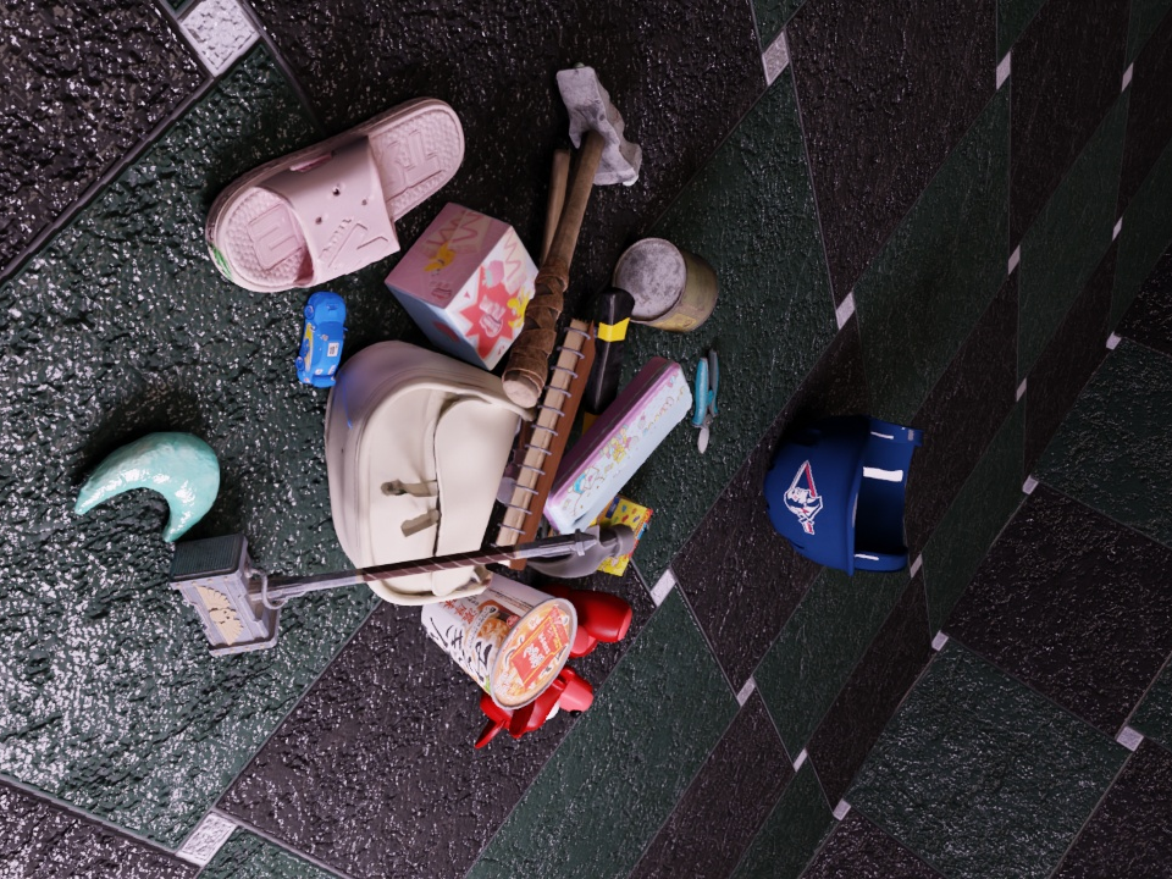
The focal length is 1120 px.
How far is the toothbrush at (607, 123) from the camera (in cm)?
106.6
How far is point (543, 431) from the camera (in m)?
1.011
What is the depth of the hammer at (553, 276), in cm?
96.0
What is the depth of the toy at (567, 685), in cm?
125.3
